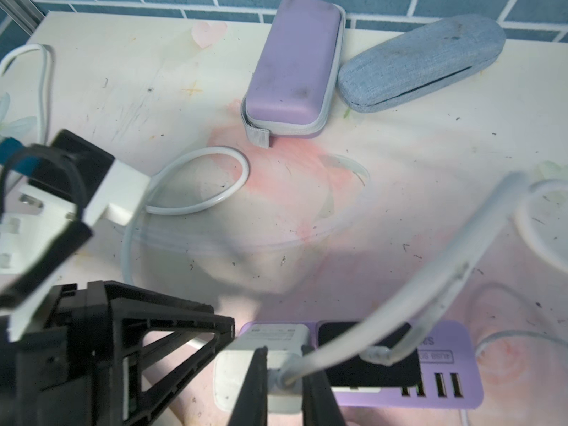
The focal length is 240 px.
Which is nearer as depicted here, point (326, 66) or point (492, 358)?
point (492, 358)

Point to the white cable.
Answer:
(415, 295)

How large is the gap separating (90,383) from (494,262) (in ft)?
0.91

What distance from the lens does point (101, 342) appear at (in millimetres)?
100

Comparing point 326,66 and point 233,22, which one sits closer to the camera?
point 326,66

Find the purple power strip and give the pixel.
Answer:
(452, 368)

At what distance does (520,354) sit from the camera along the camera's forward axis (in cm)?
17.8

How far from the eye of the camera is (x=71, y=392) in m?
0.09

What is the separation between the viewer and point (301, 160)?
256mm

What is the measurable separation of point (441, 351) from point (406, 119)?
20.6cm

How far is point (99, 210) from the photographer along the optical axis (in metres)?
0.12

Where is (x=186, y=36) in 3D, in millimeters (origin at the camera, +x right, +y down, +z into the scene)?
(-141, -236, 349)

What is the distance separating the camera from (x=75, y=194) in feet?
0.38

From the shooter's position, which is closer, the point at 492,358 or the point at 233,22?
the point at 492,358

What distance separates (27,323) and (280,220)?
0.584ft

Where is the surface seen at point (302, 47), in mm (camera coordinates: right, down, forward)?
(19, -157, 250)

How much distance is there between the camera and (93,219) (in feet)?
0.39

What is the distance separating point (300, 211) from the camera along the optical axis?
9.29 inches

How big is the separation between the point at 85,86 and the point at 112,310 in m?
0.38
